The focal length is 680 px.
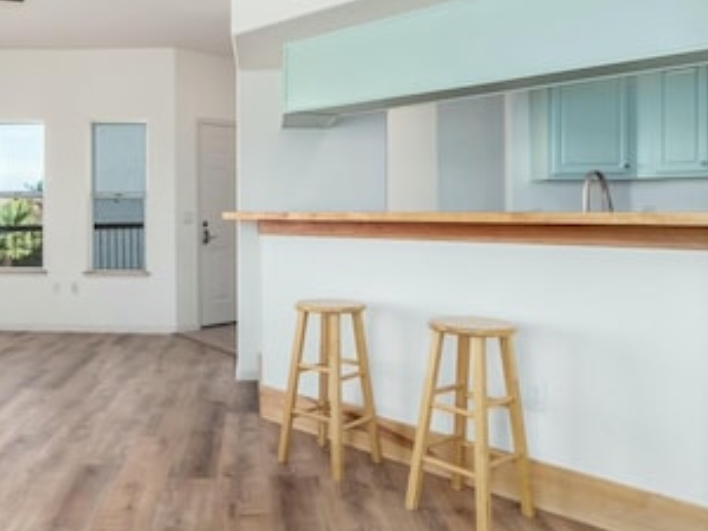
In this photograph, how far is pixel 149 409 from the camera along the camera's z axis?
13.1ft

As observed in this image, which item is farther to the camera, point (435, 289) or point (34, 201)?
point (34, 201)

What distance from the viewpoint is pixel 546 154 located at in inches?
163

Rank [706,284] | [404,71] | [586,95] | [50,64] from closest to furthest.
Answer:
1. [706,284]
2. [404,71]
3. [586,95]
4. [50,64]

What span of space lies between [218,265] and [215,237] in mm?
298

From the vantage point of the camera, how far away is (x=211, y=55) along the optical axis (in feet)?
22.2

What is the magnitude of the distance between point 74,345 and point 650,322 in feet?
15.2

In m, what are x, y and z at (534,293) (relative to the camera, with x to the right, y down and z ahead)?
(0.68, 0.10, 2.97)

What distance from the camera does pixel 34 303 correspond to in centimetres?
633

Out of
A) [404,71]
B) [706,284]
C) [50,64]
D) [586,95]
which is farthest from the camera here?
[50,64]

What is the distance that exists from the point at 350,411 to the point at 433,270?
2.98ft

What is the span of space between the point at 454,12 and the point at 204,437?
241 centimetres

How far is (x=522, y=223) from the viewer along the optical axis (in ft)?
9.22

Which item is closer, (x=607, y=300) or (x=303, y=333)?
(x=607, y=300)

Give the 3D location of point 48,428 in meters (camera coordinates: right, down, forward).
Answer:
(-1.66, 0.89, 3.52)

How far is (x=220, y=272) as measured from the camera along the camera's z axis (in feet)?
23.1

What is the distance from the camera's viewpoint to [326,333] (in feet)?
10.8

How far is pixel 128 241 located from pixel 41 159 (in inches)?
48.1

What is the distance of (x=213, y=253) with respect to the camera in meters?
6.95

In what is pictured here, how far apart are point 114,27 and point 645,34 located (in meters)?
4.44

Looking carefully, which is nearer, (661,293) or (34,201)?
(661,293)

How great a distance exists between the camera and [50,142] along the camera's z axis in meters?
6.23

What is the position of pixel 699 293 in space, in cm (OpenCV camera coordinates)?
(111, 8, 260)
